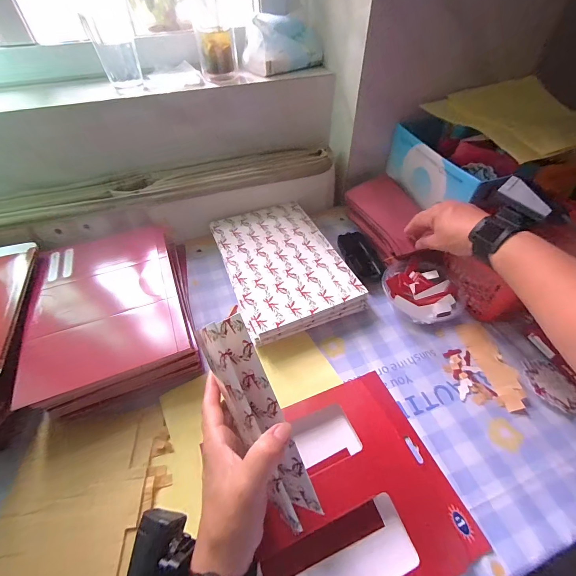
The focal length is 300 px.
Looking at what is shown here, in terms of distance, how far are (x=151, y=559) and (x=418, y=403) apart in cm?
31.4

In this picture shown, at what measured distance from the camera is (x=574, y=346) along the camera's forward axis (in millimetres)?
278

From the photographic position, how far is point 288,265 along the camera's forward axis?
492 millimetres

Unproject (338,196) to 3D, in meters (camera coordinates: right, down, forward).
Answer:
(0.109, -0.202, 0.654)

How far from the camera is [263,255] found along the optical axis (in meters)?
0.507

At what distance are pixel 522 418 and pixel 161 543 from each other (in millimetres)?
406

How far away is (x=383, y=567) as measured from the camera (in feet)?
0.963

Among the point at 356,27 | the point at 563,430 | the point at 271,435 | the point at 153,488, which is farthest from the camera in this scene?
the point at 356,27

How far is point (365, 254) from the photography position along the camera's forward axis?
0.539 m

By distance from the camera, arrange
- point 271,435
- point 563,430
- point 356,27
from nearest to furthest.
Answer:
point 271,435, point 563,430, point 356,27

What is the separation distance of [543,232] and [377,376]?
0.252 meters

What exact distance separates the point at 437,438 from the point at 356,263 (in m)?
0.270

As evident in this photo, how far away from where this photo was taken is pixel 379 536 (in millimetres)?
308

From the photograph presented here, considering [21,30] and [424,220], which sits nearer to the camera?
[424,220]

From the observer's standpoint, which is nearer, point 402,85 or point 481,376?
point 481,376

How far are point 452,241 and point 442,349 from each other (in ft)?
0.513

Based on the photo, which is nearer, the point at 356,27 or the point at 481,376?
the point at 481,376

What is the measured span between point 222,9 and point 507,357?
0.745 metres

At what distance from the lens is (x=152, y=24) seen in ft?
2.098

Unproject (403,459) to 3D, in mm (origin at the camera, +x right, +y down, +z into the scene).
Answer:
(126, 186, 343)

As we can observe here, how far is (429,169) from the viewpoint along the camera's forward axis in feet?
1.659

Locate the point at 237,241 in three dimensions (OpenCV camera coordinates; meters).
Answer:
(-0.089, -0.083, 0.527)

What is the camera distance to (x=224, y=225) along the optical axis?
21.84 inches
